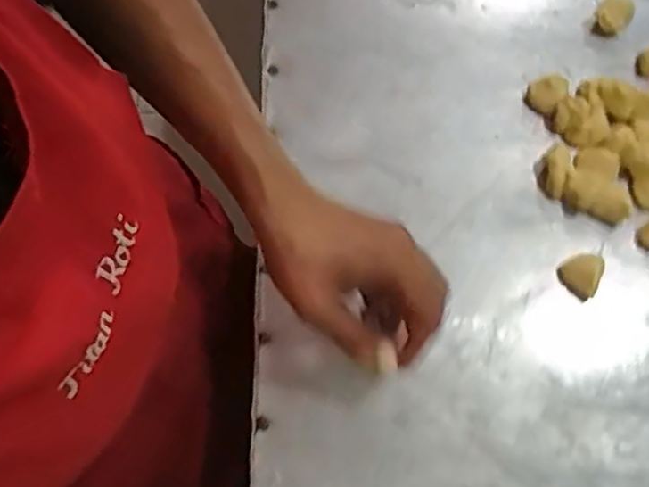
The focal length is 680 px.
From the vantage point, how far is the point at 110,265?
1.149 feet

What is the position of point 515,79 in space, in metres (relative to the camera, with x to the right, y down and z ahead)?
(0.177, -0.152, 0.624)

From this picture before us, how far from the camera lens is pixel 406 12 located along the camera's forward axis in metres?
0.659

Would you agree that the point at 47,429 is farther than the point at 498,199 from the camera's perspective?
No

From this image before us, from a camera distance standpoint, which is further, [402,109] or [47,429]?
[402,109]

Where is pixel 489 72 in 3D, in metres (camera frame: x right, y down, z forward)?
(0.155, -0.160, 0.631)

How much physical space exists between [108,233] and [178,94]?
136 mm

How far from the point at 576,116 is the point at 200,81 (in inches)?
13.46

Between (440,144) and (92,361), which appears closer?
(92,361)

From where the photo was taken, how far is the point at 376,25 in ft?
2.159

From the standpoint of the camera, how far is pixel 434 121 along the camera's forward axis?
2.054ft

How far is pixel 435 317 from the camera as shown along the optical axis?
467mm

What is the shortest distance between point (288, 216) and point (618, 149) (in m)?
0.331

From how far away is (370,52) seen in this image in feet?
2.137

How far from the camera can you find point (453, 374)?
555mm

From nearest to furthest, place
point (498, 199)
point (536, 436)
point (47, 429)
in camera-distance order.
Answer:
point (47, 429) < point (536, 436) < point (498, 199)

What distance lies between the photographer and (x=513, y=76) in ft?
2.055

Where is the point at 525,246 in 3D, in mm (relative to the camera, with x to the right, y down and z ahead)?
(173, 3, 581)

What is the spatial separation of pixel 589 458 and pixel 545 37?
38.3cm

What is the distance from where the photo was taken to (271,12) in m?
0.663

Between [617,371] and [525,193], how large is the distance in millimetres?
168

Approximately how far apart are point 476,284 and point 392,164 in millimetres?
133

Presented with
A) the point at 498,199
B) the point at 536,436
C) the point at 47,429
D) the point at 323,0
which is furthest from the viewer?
the point at 323,0
